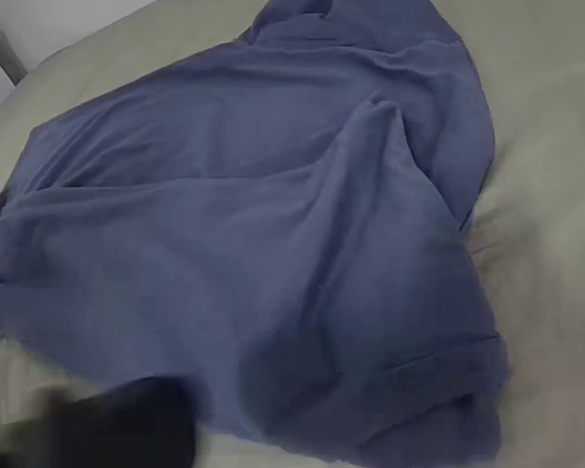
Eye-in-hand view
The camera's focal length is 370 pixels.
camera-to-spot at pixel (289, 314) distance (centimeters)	18.7
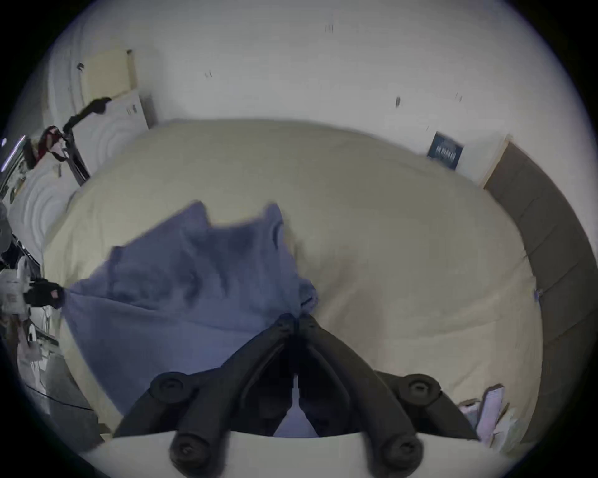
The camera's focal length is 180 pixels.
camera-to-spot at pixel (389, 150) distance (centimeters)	68.5
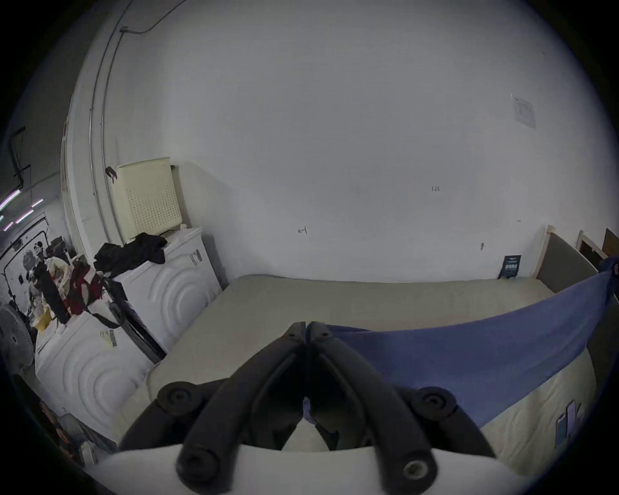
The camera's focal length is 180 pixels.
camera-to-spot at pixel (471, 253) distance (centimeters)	72.6
